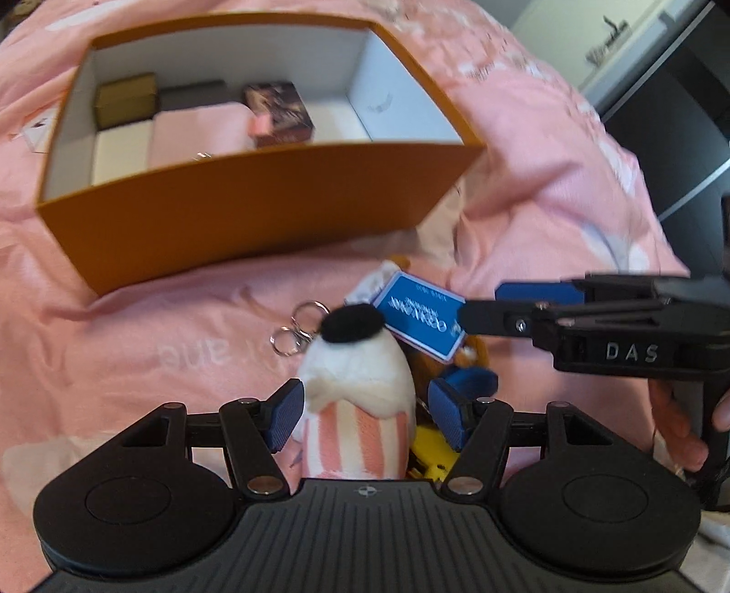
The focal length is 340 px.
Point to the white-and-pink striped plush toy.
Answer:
(361, 402)

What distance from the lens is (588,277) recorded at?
17.7 centimetres

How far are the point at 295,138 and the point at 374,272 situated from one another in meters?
0.163

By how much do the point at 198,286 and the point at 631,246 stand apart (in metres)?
0.458

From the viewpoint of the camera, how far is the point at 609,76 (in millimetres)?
1319

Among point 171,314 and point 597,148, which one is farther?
point 597,148

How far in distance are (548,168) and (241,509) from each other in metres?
0.375

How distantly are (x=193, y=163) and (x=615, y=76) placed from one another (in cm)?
238.6

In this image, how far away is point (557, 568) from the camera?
0.037 m

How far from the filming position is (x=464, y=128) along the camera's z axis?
0.790 feet

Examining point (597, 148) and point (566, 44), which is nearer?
point (597, 148)

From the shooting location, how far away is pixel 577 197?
1.004 ft

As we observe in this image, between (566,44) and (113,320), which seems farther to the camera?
(566,44)

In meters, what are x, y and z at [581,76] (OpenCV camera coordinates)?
(1.383, -1.474, 1.490)

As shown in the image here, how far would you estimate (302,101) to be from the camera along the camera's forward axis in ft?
1.115

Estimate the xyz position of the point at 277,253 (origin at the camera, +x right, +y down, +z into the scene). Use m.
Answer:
(-0.068, -0.040, 0.256)

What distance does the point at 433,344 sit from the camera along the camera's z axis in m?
0.182

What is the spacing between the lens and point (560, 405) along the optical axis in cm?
8.8

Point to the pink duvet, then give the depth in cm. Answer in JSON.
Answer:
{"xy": [137, 356], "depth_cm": 18.3}
